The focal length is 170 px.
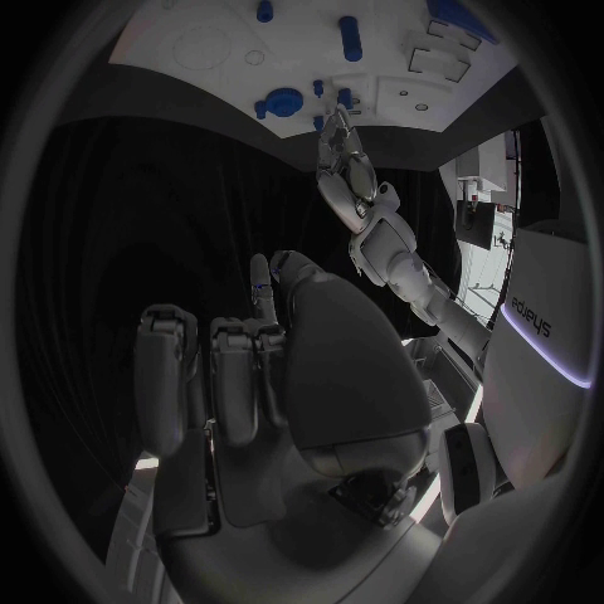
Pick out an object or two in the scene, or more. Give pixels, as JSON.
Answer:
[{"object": "white panel", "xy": [544, 316]}]

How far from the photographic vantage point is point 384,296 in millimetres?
1184

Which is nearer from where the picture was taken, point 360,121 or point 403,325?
point 360,121

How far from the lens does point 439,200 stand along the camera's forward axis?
1.004 meters

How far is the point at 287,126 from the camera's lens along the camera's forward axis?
11.69 inches

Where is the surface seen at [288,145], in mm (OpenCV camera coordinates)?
(-28, -373, 421)

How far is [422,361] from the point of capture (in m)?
2.595

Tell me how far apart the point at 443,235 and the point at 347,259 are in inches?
38.69

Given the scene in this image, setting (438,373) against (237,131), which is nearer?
(237,131)

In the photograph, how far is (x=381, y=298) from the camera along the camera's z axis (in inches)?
46.88

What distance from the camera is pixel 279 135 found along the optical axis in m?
0.332

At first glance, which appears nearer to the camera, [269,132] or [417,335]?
[269,132]

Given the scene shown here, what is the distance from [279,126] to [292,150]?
0.628ft

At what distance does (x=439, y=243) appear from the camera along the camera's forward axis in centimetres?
114.2

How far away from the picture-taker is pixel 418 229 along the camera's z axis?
110.8 centimetres

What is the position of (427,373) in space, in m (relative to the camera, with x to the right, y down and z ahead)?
(2.488, 1.114, 2.581)

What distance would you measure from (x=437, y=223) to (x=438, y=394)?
238.0 cm

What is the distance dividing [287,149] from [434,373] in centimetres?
362.2
